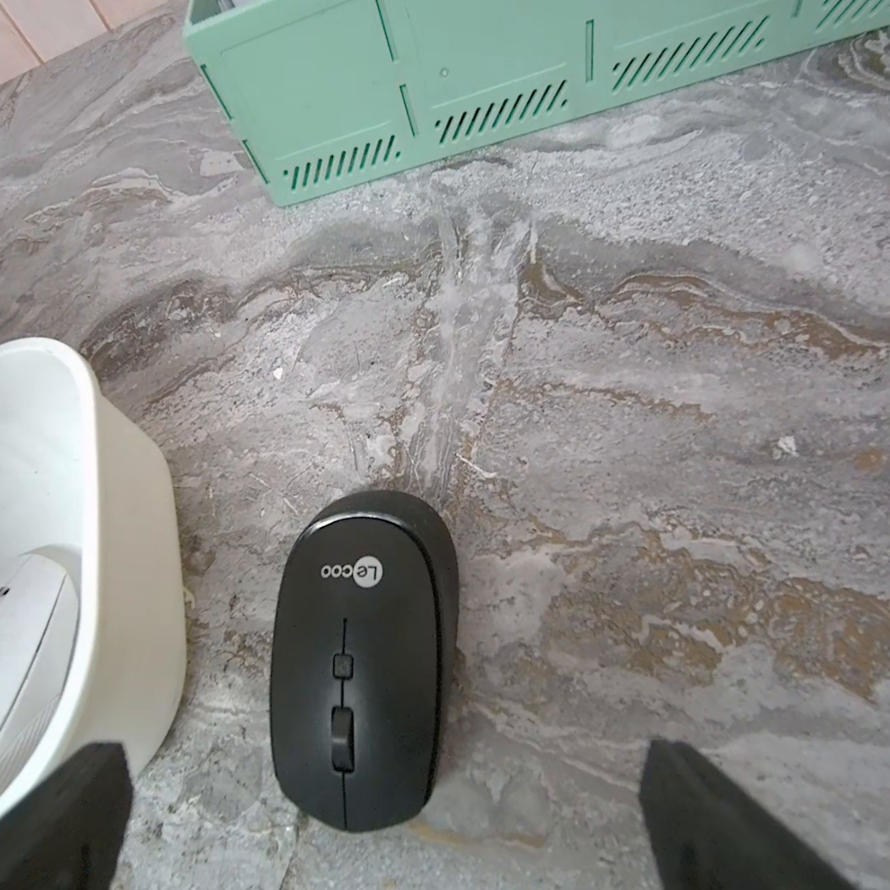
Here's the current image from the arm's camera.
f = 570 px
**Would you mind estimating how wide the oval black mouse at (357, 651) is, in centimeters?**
It measures about 5.8 centimeters.

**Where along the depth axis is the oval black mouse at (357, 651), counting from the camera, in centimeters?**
Estimated at 17.4 centimeters.

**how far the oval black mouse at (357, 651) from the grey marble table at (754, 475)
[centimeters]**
About 13.9 centimeters.

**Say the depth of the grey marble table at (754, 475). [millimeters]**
The camera is 185 millimeters from the grey marble table at (754, 475).

